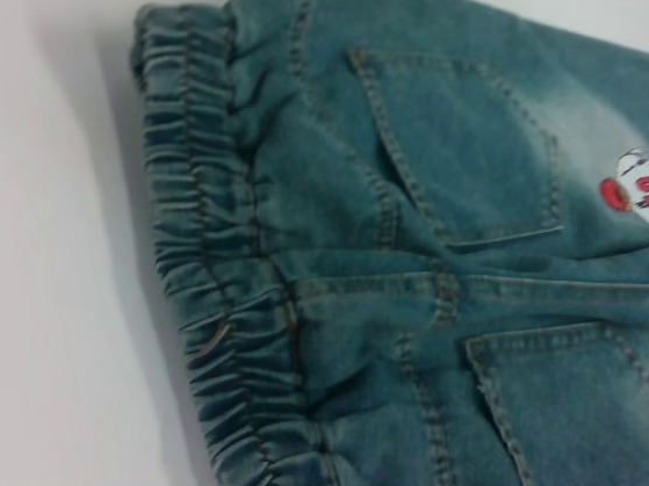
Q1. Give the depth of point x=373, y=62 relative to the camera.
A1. 365 mm.

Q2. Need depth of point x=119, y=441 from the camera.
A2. 228 mm.

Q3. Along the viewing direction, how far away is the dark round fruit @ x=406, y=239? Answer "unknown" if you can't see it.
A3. unknown

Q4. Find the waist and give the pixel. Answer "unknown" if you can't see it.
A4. x=200, y=249

